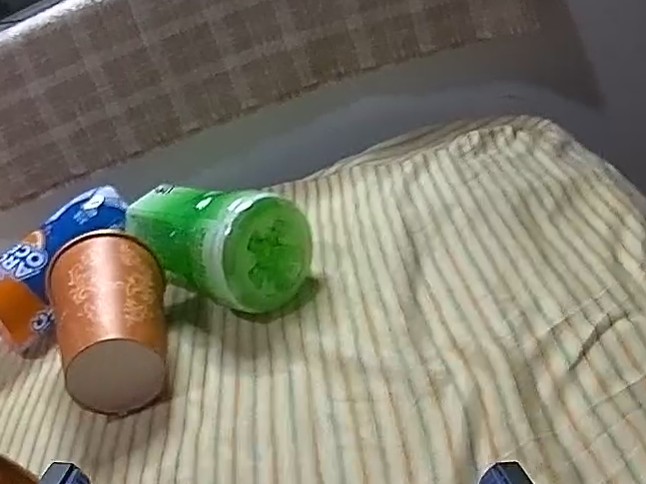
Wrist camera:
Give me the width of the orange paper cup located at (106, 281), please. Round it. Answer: 0.06 m.
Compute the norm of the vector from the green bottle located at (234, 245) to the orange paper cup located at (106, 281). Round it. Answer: 0.07 m.
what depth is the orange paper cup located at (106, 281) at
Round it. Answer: 0.31 m.
